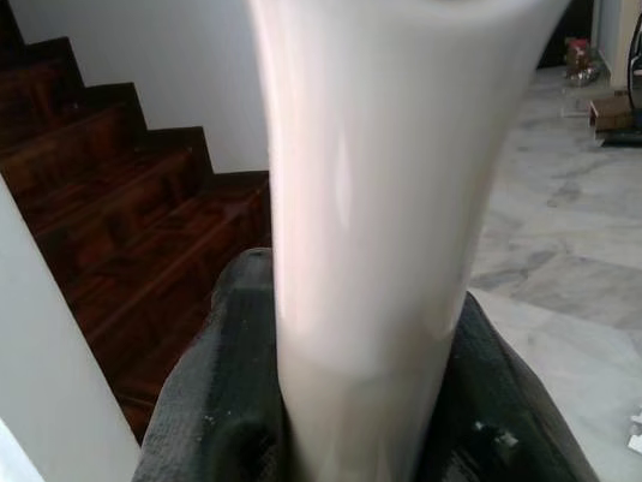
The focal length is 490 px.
How long would a straight line from the surface at (492, 59) to the surface at (5, 475) be in mm?

Straight line: 932 millimetres.

How long would a straight line from the surface at (19, 412) to the surface at (300, 466) be in mm?

Straight line: 723 millimetres.

How long would a straight line from the surface at (433, 147) to the surface at (631, 411) be in mm?

Straight line: 1190 millimetres.

Looking at this photo, what's the depth of the surface at (19, 412) in mm?

The depth is 635 millimetres.

Let me know the depth of the surface at (5, 475). I need it in mm.

736 millimetres, roughly.

Please verify whether the lens is less than 100 millimetres from the surface at (492, 59). Yes or no?

yes

